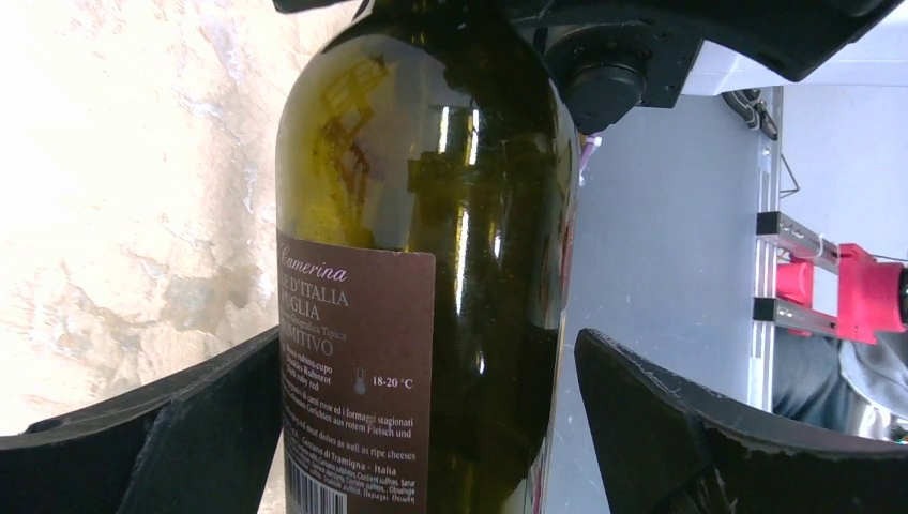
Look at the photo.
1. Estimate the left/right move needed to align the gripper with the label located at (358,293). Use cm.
left by 1.2 cm
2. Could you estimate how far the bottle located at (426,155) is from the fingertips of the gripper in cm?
about 7.7 cm
